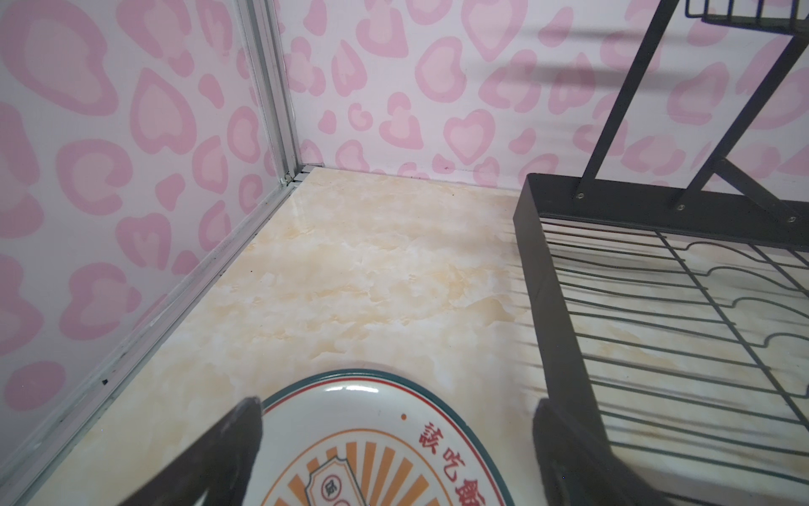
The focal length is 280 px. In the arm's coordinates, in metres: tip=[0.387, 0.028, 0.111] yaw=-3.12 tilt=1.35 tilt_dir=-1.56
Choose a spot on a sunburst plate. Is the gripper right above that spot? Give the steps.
Sunburst plate: pixel (372, 438)
Where the gripper would land: (387, 495)
Offset right in the image: about -0.010 m
Offset up in the image: about 0.026 m
Image right, in the arm's axes = (cos(yaw), sin(yaw)) = (cos(-3.12), sin(-3.12)) = (-1.000, -0.022)
Image up, in the arm's axes = (-sin(yaw), cos(yaw)) = (0.022, -1.000)
Move = offset right * image right + offset up * image up = -0.010 * (-1.000, -0.022) + 0.026 * (0.022, -1.000) = (0.011, -0.026) m
New position = tip + move = (0.387, 0.028) + (0.011, -0.026) = (0.398, 0.002) m
Length of the move = sqrt(0.011^2 + (-0.026)^2) = 0.028 m
Lined up (within 0.02 m)? 0.028 >= 0.02, so no
